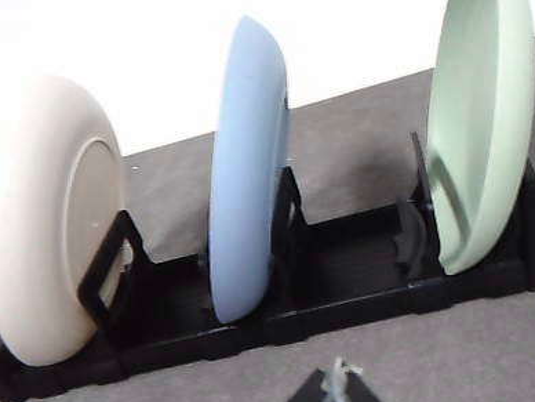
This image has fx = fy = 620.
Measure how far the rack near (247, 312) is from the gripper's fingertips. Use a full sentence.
The distance separating the rack near (247, 312) from the fingertips is 26.7 cm.
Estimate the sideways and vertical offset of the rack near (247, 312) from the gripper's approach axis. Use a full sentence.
It's 5.8 cm left and 10.1 cm down in the gripper's frame.
